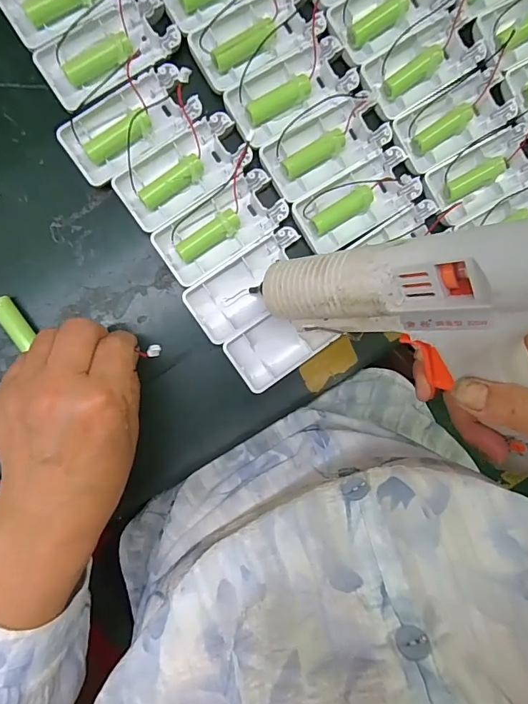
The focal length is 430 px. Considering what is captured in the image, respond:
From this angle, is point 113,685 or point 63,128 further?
point 63,128

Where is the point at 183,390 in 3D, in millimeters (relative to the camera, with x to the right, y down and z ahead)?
(-61, 29, 324)

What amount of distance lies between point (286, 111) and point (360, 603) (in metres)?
0.309

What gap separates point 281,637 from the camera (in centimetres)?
18.8

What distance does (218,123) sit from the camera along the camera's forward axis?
30.2 centimetres

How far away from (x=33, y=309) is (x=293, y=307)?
185mm

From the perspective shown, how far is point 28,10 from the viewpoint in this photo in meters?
0.284

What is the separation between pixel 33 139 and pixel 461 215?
1.036 ft

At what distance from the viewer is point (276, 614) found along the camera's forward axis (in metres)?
0.200

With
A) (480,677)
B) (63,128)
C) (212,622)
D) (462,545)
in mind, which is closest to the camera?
(480,677)

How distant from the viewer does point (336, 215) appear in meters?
0.310

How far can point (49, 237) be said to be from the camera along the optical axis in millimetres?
303

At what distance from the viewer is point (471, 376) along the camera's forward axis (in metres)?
0.236

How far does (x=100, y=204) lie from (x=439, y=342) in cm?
24.6

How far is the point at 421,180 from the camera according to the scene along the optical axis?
0.317m

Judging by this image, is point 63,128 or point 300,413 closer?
point 63,128

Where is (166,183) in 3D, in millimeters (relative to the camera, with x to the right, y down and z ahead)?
(-67, -117, 297)

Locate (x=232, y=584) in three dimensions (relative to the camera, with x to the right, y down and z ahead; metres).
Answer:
(-0.016, 0.121, 0.223)

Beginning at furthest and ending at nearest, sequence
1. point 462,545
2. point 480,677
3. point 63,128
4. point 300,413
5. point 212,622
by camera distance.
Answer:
point 300,413, point 63,128, point 212,622, point 462,545, point 480,677

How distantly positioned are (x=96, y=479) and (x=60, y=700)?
0.486ft

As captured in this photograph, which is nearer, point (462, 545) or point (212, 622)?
point (462, 545)

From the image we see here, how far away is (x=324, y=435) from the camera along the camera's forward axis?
0.333m

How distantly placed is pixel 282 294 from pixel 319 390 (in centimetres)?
9.2
